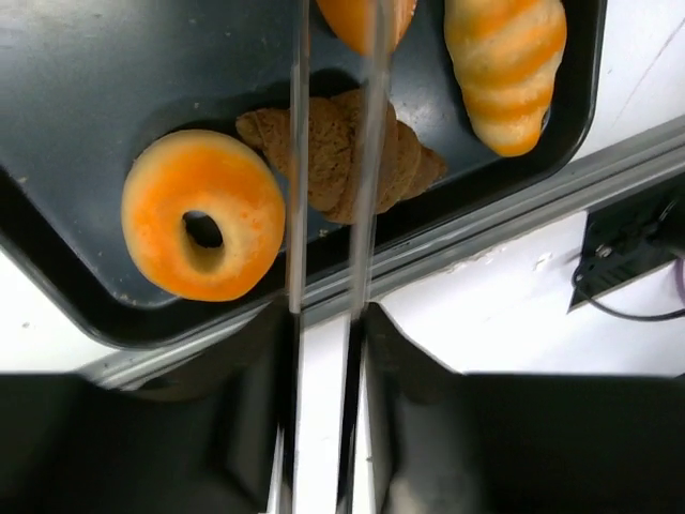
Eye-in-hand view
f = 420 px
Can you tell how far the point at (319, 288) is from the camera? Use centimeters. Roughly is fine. 31
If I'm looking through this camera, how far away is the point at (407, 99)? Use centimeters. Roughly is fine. 25
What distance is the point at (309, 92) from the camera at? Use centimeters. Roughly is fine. 23
